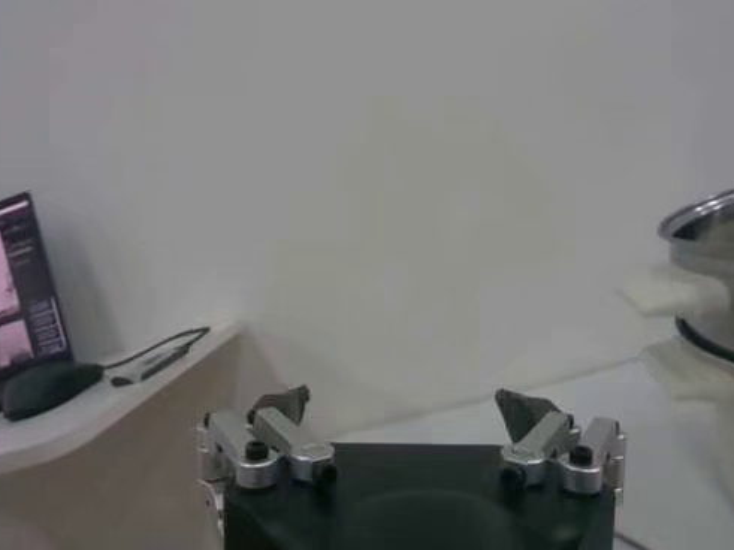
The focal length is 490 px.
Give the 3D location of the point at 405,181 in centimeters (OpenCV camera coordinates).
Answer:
(5.2, -12.4, 65.6)

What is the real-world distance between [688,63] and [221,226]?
0.637 metres

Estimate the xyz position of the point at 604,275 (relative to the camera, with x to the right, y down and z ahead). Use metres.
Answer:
(0.311, 0.001, 0.629)

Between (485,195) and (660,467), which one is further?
(485,195)

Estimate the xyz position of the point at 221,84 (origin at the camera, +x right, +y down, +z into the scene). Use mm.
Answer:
(-198, -260, 679)

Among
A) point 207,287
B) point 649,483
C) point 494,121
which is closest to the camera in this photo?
point 649,483

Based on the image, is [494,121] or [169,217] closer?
[494,121]

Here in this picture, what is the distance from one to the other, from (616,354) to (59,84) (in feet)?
2.858

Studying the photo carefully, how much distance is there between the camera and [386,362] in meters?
0.703

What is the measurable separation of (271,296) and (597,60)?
529mm

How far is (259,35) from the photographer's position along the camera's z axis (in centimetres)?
65.7

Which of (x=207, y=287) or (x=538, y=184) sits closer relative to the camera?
(x=538, y=184)

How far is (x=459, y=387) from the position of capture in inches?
27.11

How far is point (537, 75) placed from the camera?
1.982 feet

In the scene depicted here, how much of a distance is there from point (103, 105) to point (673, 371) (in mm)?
770

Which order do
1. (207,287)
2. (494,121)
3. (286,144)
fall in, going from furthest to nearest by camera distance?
1. (207,287)
2. (286,144)
3. (494,121)

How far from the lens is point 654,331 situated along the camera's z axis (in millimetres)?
629

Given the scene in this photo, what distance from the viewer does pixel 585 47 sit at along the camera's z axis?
1.928 feet

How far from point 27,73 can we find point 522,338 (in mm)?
803

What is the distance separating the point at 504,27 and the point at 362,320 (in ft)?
1.384

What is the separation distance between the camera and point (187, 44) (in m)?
0.677

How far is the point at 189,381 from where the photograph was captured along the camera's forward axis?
76.3 cm

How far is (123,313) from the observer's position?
0.767 metres
